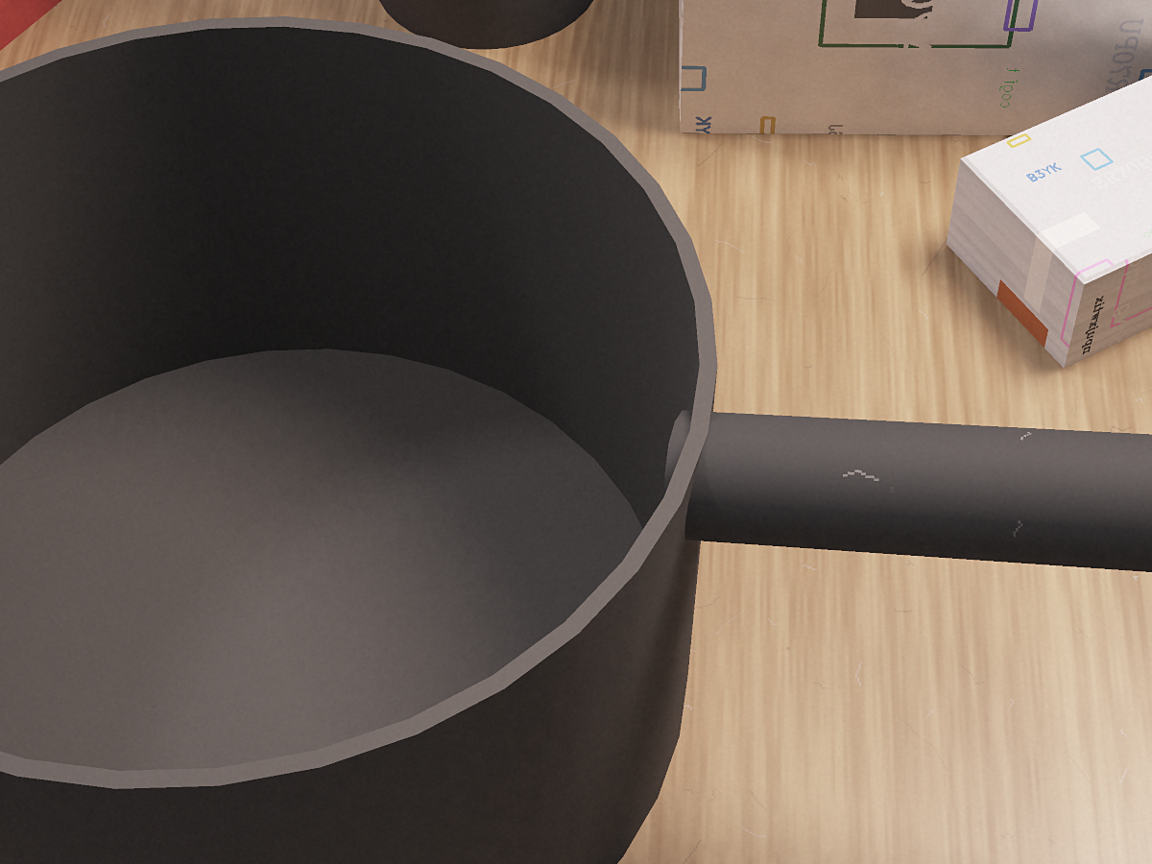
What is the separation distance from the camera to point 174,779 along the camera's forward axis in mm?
319

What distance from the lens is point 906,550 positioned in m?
0.35

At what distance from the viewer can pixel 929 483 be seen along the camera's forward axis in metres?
0.34

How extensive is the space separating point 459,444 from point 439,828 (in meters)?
0.14

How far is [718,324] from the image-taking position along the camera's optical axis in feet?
1.64

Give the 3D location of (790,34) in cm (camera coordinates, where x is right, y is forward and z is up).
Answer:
(5.0, 51.3, 9.3)

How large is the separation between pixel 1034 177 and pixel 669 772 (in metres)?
0.16

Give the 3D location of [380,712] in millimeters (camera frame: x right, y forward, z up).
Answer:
(-38, 431, -55)

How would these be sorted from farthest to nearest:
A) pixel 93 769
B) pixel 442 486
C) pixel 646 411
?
1. pixel 442 486
2. pixel 646 411
3. pixel 93 769

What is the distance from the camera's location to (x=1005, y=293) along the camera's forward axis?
49.9cm

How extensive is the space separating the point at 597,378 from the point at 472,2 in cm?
14.1

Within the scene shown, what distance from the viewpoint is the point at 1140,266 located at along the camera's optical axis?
47.5cm

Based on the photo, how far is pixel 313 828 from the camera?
0.33 meters

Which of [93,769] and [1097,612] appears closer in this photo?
[93,769]

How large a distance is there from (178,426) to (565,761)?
0.15m

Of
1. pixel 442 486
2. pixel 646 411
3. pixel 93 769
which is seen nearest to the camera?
pixel 93 769

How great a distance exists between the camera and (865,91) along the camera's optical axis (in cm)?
52.7

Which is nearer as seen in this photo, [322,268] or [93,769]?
[93,769]

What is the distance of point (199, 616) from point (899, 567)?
0.473ft

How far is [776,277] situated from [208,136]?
5.49 inches

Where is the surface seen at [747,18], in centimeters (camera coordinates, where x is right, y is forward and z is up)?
(4.0, 51.0, 9.6)

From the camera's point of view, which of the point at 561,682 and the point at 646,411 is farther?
the point at 646,411

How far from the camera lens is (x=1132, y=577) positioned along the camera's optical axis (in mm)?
454
